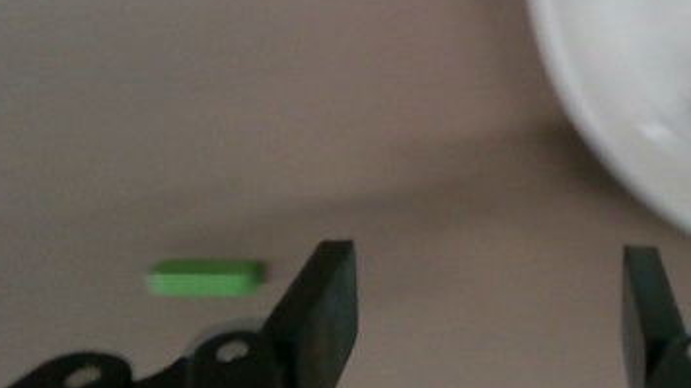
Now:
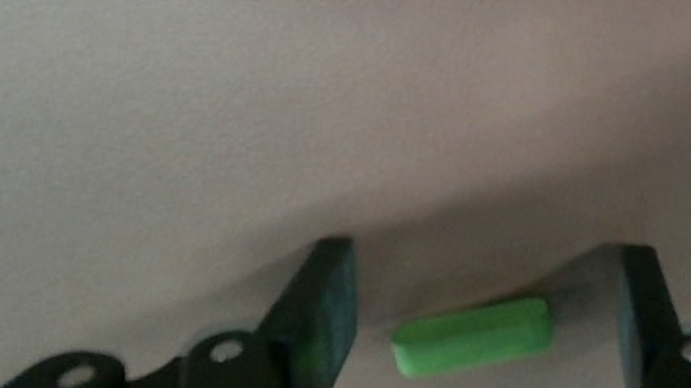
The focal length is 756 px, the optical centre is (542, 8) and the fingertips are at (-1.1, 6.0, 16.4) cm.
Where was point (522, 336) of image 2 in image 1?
[234, 283]
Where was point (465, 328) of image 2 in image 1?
[200, 271]
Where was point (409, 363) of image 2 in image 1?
[159, 286]
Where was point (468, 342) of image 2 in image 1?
[198, 279]
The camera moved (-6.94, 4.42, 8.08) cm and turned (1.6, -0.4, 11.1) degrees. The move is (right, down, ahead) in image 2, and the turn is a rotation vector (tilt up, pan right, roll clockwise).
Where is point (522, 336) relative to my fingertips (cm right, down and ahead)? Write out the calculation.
Match in image 1: (234, 283)
Lens distortion: small
With the camera's turn undone = (234, 283) rotated by (-1.6, 0.4, -11.1) degrees = (298, 361)
Parallax in x = 298 - 522 = -224 px
Pixels from centre = 298 - 542 = -244 px
Depth = (focal length * move right - pixels from centre * move ahead) / parallax = (756 * (-6.94) - (-244) * 8.08) / (-224) = (-5246.64 - (-1971.52)) / (-224) = -3275.12 / (-224) = 14.6 cm
Right of the camera = (x - centre x) * depth / focal length = (522 - 542) * 14.6 / 756 = -0.4 cm
Down from the camera = (y - centre y) * depth / focal length = (336 - 8) * 14.6 / 756 = 6.3 cm
Offset = (right, down, depth) - fingertips = (-0.4, 6.3, 14.6) - (-1.1, 6.0, 16.4) = (0.7, 0.3, -1.8) cm
Is that point where the fingertips would close? yes
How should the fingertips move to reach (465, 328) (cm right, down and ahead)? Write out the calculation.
Match in image 1: (200, 271)
Lens distortion: small
With the camera's turn undone = (200, 271) rotated by (-1.6, 0.4, -11.1) degrees = (262, 355)
Parallax in x = 262 - 465 = -203 px
Pixels from centre = 262 - 542 = -280 px
Depth = (focal length * move right - pixels from centre * move ahead) / parallax = (756 * (-6.94) - (-280) * 8.08) / (-203) = (-5246.64 - (-2262.4)) / (-203) = -2984.24 / (-203) = 14.7 cm
Right of the camera = (x - centre x) * depth / focal length = (465 - 542) * 14.7 / 756 = -1.5 cm
Down from the camera = (y - centre y) * depth / focal length = (328 - 8) * 14.7 / 756 = 6.2 cm
Offset = (right, down, depth) - fingertips = (-1.5, 6.2, 14.7) - (-1.1, 6.0, 16.4) = (-0.4, 0.2, -1.7) cm
Is that point where the fingertips would close? yes
